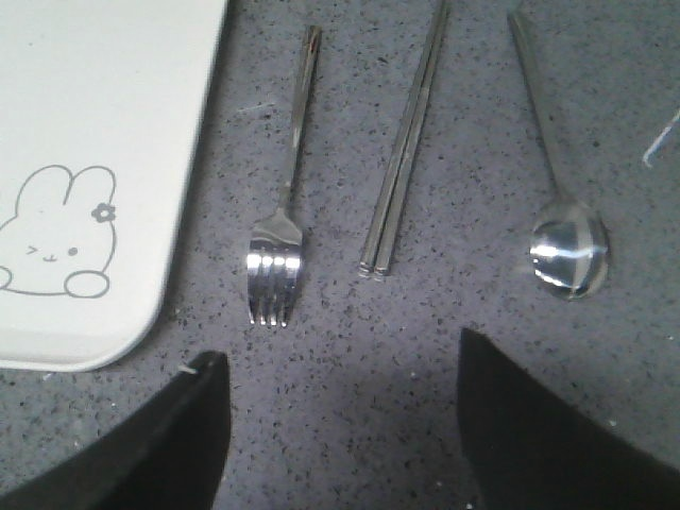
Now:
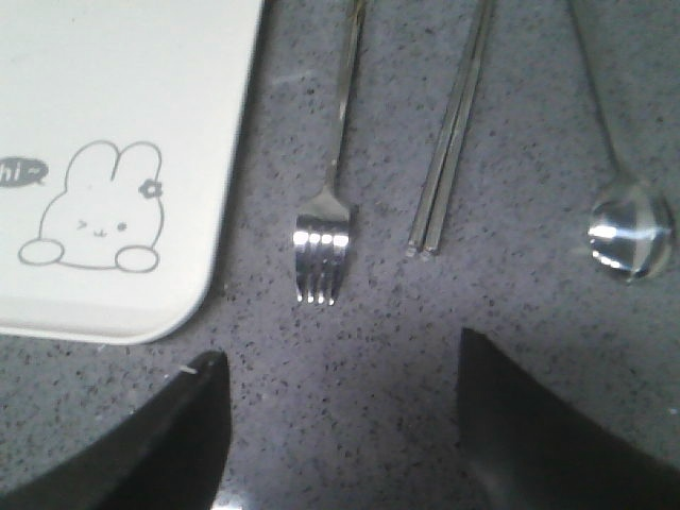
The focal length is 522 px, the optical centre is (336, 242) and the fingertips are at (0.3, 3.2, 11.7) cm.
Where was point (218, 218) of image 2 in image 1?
[171, 241]
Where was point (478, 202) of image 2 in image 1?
[427, 223]
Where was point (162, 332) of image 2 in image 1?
[110, 357]
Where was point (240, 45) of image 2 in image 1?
[198, 69]
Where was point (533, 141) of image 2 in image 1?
[479, 165]
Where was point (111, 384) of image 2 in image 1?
[55, 414]
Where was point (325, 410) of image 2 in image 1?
[276, 434]
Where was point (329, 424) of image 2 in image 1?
[280, 448]
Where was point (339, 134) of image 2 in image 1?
[294, 157]
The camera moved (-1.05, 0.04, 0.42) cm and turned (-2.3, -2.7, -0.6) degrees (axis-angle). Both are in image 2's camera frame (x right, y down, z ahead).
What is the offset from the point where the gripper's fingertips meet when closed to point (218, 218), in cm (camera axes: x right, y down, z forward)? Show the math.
Same point in image 1: (171, 241)
Lens distortion: small
With the camera's turn undone = (171, 241) rotated by (2.3, 2.7, 0.6) degrees = (198, 219)
Parallax in x = 198 - 218 = -20 px
Pixels from centre = 198 - 336 = -138 px
Depth = (focal length * move right - pixels from centre * move ahead) / parallax = (522 * (-1.05) - (-138) * 0.42) / (-20) = (-548.1 - (-57.96)) / (-20) = -490.14 / (-20) = 24.5 cm
Right of the camera = (x - centre x) * depth / focal length = (218 - 336) * 24.5 / 522 = -5.5 cm
Down from the camera = (y - centre y) * depth / focal length = (218 - 242) * 24.5 / 522 = -1.1 cm
From the fingertips = (right, down, depth) - fingertips = (-5.5, -1.1, 24.5) - (0.3, 3.2, 11.7) = (-5.8, -4.3, 12.8) cm
Between the fingers? no
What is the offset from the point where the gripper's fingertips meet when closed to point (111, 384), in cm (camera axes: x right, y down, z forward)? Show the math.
Same point in image 1: (55, 414)
Lens distortion: small, but the point shifts too little to triangulate reliably
Depth by eye ≈ 22.5 cm
Right of the camera ≈ -9.6 cm
Down from the camera ≈ 6.0 cm
From the fingertips = (right, down, depth) - fingertips = (-9.6, 6.0, 22.5) - (0.3, 3.2, 11.7) = (-9.9, 2.8, 10.8) cm
Between the fingers? no
